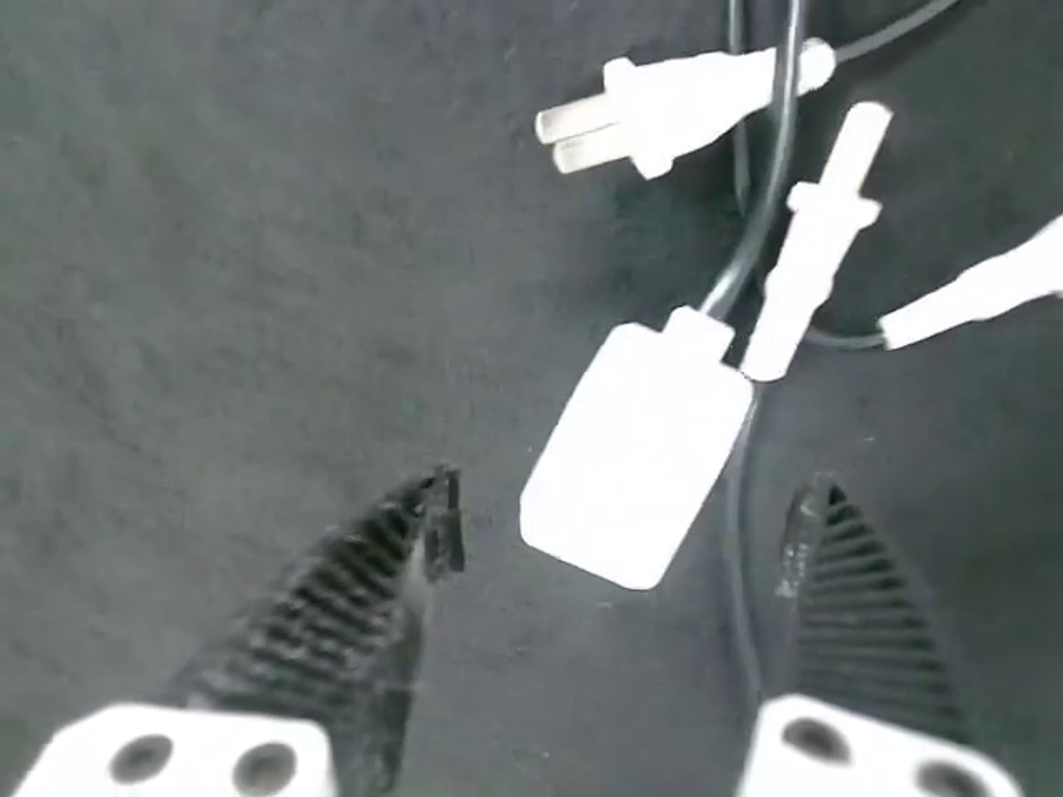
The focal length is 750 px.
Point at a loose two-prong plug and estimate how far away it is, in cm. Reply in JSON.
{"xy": [665, 108], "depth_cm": 13.3}
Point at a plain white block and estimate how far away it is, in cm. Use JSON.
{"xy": [631, 452], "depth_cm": 14.8}
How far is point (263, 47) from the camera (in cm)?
14.4
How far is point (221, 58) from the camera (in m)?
0.145
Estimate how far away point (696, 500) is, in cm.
15.1
